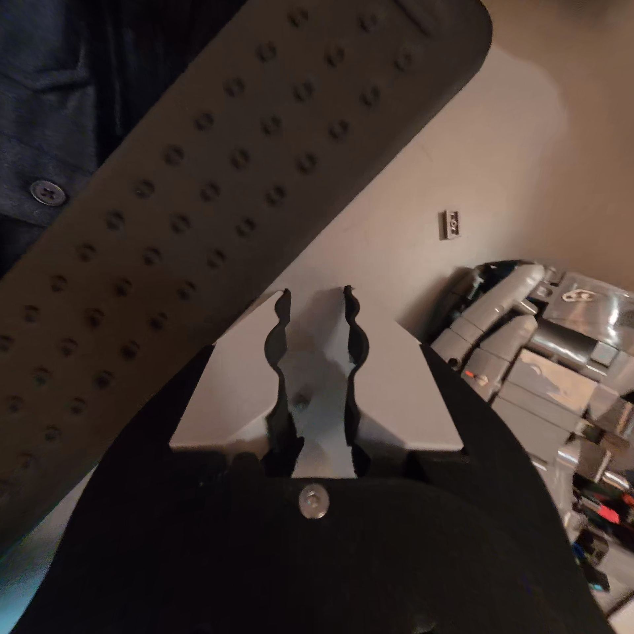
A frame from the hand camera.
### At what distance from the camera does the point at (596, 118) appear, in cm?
15.0

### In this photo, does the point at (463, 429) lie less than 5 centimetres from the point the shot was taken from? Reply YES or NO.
NO.

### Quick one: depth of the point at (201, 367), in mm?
83

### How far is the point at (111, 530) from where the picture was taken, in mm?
49

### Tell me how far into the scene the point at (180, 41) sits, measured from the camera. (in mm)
203

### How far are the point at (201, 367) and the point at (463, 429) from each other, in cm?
7.6

